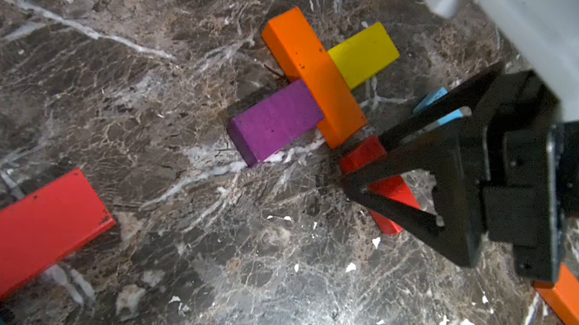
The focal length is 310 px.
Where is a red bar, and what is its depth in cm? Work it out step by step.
Pixel: (9, 247)
Edges: (7, 207), (46, 267)
Apparent span = √((46 - 7)² + (267 - 207)²) = 72 px
Real span ≈ 2.9 cm
Distance from the camera = focal length · real span / apparent span = 310 · 2.9 / 72 = 12.5 cm
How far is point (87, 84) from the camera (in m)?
0.17
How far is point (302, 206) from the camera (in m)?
0.20
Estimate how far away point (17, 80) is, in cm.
15.5
